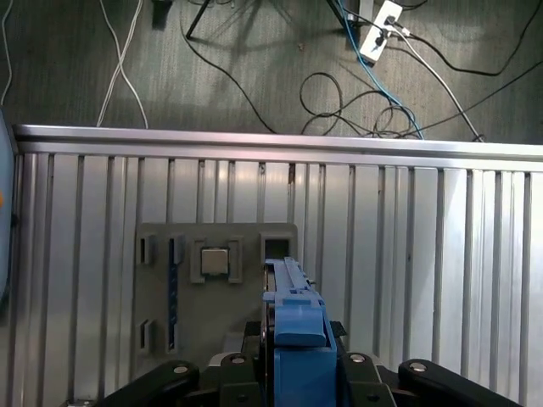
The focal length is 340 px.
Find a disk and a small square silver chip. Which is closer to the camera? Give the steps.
Disk: pixel (293, 326), depth ≈ 11.9 cm
Small square silver chip: pixel (213, 260), depth ≈ 42.1 cm
Compare the depths: 11.9 < 42.1
Closer to the camera: disk
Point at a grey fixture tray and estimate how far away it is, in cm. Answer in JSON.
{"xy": [157, 297], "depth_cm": 43.0}
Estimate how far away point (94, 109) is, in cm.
129.0
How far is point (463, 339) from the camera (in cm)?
44.8
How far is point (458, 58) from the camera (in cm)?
131.6
